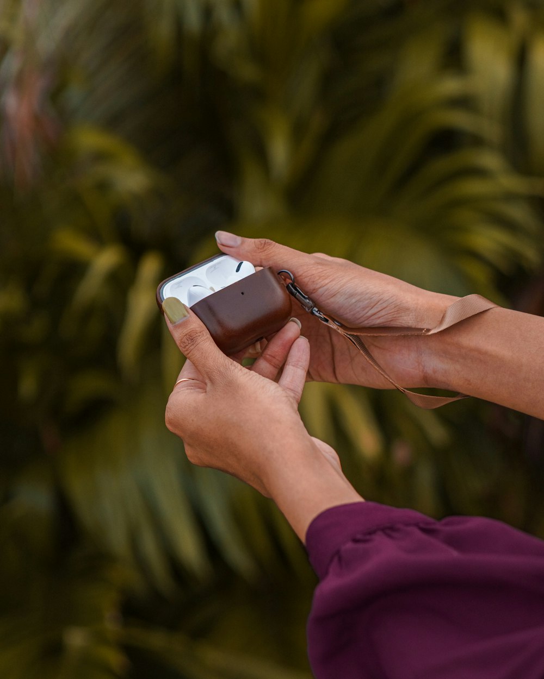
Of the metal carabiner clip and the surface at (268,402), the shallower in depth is the surface at (268,402).
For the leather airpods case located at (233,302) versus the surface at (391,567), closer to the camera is the surface at (391,567).
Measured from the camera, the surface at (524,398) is 48.3 cm away.
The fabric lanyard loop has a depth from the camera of 51.5 cm.
